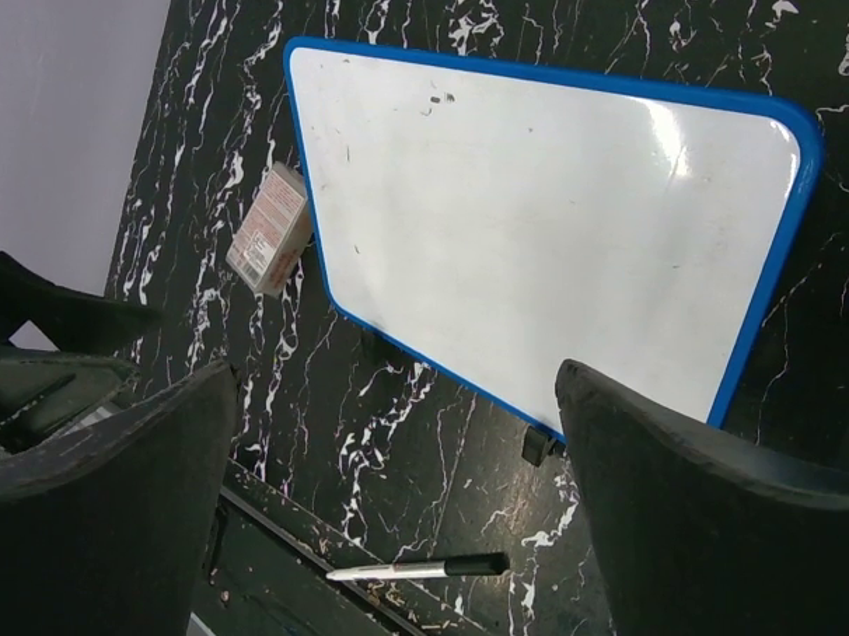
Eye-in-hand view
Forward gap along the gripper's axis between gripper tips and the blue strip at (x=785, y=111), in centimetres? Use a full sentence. In the pointing direction, the distance still to close between the jaws and the blue strip at (x=785, y=111) is 8.2 cm.
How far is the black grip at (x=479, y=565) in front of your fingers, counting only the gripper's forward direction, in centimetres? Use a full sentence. Along where the gripper points, the separation between its tips and the black grip at (x=479, y=565) is 2.6 cm.
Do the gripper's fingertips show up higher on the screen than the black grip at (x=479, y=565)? Yes.
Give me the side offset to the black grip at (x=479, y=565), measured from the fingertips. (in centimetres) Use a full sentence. The TCP must translate sideways to align with the black grip at (x=479, y=565), by 5.4 cm to the right.
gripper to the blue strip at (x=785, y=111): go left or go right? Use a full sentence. In the photo, the blue strip at (x=785, y=111) is found to the right of the gripper.
